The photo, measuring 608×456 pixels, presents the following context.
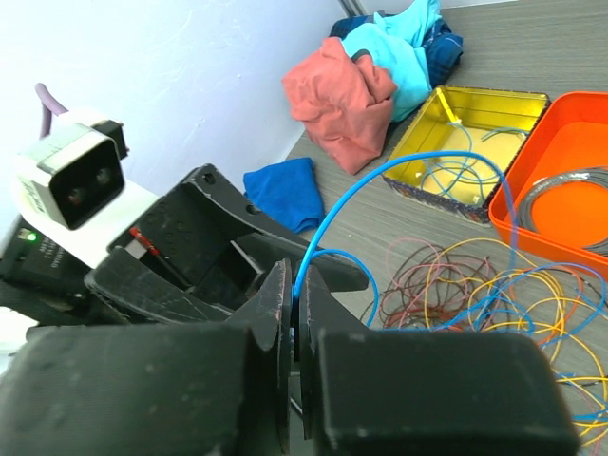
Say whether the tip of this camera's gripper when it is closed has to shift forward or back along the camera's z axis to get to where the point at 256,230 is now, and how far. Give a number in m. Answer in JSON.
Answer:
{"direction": "forward", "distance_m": 0.073}

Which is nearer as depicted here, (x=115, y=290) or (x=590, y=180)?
(x=115, y=290)

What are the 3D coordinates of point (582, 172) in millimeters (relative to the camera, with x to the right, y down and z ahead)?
(321, -64, 425)

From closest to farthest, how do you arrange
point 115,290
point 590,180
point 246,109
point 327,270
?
point 115,290
point 327,270
point 590,180
point 246,109

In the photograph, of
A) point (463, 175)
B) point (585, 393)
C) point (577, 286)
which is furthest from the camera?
point (463, 175)

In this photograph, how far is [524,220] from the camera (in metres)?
0.438

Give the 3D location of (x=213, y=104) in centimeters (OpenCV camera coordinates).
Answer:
(-18.5, -24.6, 74.4)

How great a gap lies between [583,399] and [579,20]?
511 millimetres

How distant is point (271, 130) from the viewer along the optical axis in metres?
0.844

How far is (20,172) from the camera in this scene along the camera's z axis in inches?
6.90

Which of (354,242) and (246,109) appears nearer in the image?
(354,242)

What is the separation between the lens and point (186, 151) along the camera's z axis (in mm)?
743

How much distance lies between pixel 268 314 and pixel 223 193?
0.151 m

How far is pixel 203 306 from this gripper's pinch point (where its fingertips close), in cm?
6.4

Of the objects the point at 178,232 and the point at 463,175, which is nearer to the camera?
the point at 178,232

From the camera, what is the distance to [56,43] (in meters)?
0.561

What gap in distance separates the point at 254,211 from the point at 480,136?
1.460ft

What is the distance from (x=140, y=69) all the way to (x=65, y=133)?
1.766ft

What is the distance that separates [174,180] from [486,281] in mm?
591

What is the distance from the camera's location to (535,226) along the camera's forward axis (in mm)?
430

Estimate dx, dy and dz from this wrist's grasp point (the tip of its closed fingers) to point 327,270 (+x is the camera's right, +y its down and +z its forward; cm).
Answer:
(1.5, 0.6, 6.2)

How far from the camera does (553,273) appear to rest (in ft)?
1.332

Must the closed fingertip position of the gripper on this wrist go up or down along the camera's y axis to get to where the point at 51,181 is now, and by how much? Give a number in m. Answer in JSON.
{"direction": "up", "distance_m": 0.039}

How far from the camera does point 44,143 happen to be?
0.179m

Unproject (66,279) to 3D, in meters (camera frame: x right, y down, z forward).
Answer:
(-0.153, 0.033, 0.236)

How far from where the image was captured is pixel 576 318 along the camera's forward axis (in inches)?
14.82
